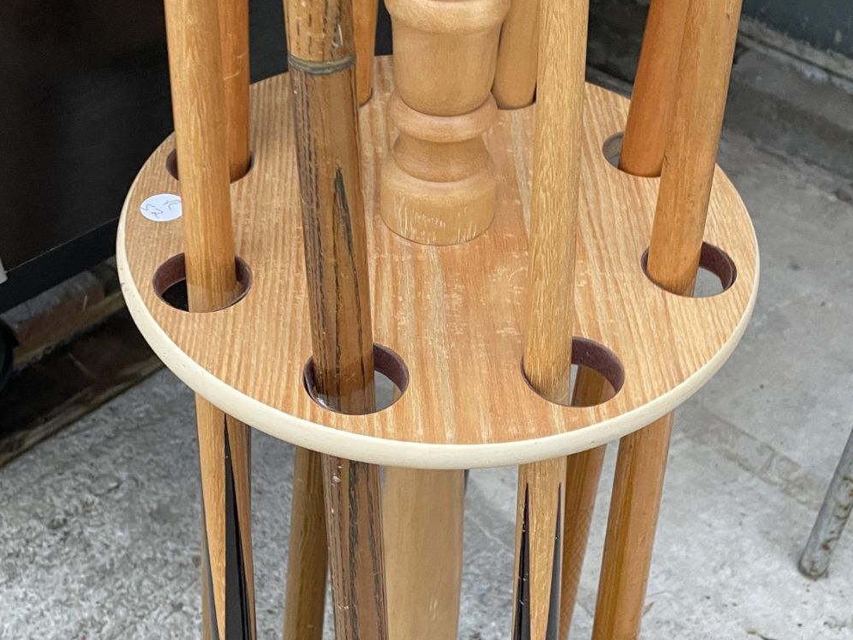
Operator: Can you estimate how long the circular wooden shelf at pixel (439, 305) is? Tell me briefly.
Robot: Roughly 33.8 centimeters at its longest.
